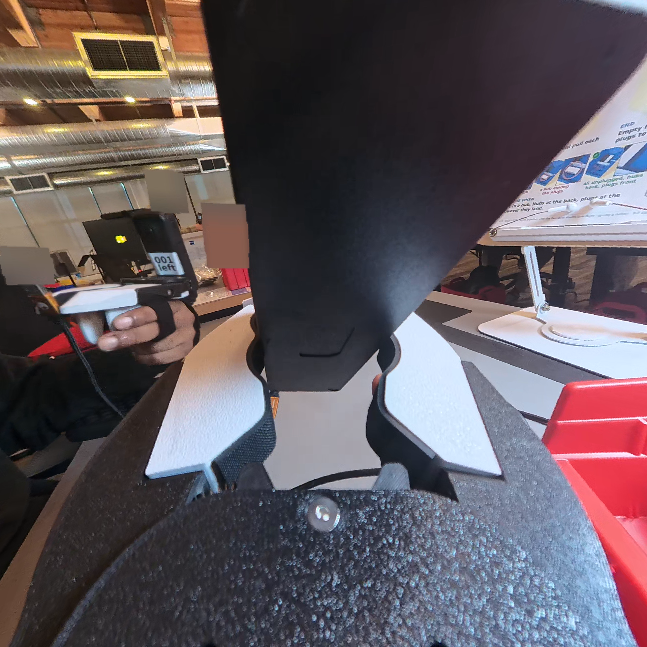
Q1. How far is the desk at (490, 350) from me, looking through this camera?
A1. 40.8 cm

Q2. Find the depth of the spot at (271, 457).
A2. 29.2 cm

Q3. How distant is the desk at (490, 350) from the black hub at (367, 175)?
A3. 44.2 cm

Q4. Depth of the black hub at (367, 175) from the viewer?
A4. 4.6 cm

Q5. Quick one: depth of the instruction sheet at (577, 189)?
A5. 33.1 cm

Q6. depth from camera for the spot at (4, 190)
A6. 489.9 cm

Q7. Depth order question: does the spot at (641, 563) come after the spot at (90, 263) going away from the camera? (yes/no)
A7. no

